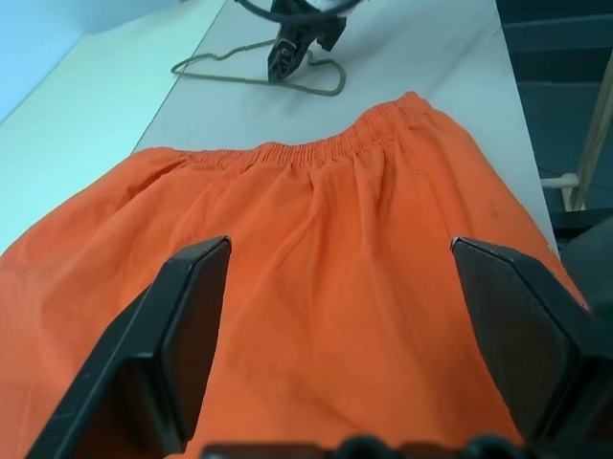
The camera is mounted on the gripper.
**Question:** At what distance from the camera does the surface at (260, 368) appear? Report lengths in cm.
**Answer:** It's 20.8cm away.

**Question:** i need the depth for the surface at (533, 297)
Report lengths in cm.
**Answer:** About 6.9cm from the camera.

**Question:** Is the surface at (391, 218) more remote from the camera than the surface at (28, 335)? Answer yes or no.
**Answer:** no

**Question:** Using depth, how far is the surface at (260, 368) from the surface at (533, 297)? Report lengths in cm.
**Answer:** Best guess: 16.7cm.

**Question:** Is it the case that the surface at (128, 177) is closer to the camera than the surface at (356, 143)? Answer yes or no.
**Answer:** no

**Question:** Tell me how far into the scene the surface at (252, 155) sits, measured from the camera. Report lengths in cm.
**Answer:** Approximately 32.7cm.

**Question:** So how far is the surface at (252, 155) from the surface at (128, 177)? Report lengths in cm.
**Answer:** 11.9cm

